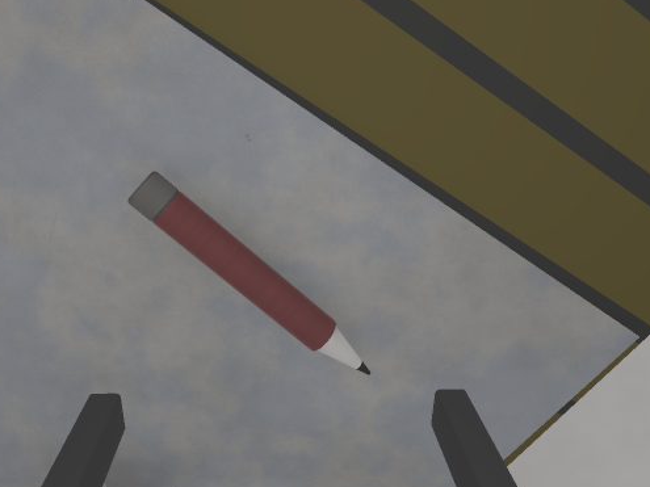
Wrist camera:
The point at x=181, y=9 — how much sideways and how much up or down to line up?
Move 3 cm to the left and 10 cm up.

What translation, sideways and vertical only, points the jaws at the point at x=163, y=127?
You'd go 4 cm to the left and 6 cm up.

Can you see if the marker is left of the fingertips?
yes

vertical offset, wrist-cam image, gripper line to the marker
A correction of 1 cm up.

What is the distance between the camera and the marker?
19 cm from the camera.

